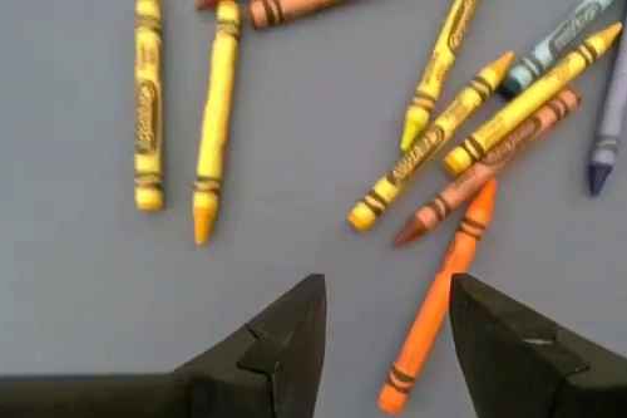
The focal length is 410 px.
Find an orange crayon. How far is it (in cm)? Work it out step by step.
Pixel: (437, 301)
Edges: (387, 411), (495, 178)
Span in pixels = √((495 - 387)² + (411 - 178)²) = 257 px
True span ≈ 9.3 cm
Depth = focal length × true span / span in pixels = 410 × 9.3 / 257 = 14.8 cm
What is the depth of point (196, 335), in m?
0.150
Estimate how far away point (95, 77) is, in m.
0.158
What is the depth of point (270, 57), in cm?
16.0
